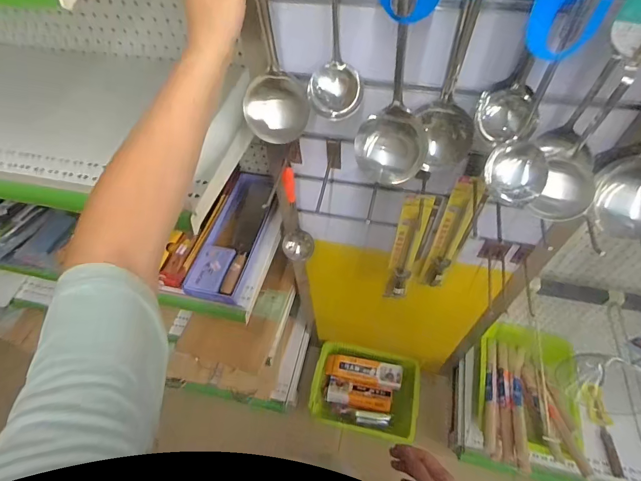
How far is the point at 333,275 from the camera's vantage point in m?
1.455

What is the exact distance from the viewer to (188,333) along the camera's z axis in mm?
1055

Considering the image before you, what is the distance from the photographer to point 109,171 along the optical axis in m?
0.318

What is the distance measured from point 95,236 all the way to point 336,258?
117.3 cm

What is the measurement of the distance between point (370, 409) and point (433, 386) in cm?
24.7

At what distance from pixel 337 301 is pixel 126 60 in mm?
1060

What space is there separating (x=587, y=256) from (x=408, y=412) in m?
0.762

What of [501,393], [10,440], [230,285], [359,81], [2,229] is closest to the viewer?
[10,440]

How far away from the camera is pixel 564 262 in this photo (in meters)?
0.944

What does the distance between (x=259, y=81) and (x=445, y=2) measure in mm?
249

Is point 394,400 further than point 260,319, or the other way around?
point 394,400

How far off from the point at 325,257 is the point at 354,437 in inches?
25.91

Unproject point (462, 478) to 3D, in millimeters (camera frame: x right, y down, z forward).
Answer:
(478, 802, 1228)

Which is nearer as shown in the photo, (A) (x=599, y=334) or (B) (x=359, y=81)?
(B) (x=359, y=81)

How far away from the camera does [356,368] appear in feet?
4.500

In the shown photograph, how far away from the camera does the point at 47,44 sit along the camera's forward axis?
29.64 inches

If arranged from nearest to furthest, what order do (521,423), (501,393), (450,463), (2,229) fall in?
(2,229) → (521,423) → (501,393) → (450,463)

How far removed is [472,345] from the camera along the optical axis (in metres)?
1.266

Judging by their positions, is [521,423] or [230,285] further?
[521,423]

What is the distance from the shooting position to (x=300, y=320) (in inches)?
55.95

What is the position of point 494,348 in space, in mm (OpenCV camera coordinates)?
(582, 360, 1221)

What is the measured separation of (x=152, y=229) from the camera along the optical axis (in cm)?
32.7

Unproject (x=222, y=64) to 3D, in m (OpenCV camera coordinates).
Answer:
(-0.096, -0.172, 0.355)
